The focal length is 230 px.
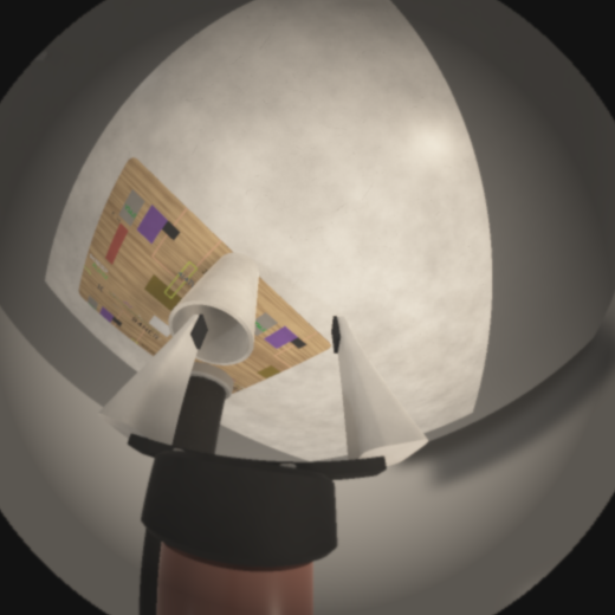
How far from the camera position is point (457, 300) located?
0.247m

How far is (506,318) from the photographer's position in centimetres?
133.2

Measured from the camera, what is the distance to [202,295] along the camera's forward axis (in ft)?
0.440

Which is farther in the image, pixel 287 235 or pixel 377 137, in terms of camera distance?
pixel 287 235

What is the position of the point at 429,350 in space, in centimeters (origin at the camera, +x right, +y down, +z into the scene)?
(18.6, 6.6, 30.6)

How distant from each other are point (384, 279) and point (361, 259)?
0.037m

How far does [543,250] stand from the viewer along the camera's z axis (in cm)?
93.8

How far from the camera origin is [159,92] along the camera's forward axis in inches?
3.86

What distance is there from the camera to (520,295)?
1185mm

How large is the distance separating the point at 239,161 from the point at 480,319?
0.363 meters

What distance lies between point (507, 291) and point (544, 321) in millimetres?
1048

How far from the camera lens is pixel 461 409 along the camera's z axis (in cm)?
49.2

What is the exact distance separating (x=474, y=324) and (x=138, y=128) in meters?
0.470

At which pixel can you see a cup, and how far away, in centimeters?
[230,297], 14.3 centimeters

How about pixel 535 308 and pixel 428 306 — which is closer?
pixel 428 306

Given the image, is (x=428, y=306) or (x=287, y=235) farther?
(x=428, y=306)

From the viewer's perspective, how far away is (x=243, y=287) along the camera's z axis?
0.163 metres

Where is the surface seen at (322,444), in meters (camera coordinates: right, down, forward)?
(0.044, 0.386, 0.560)
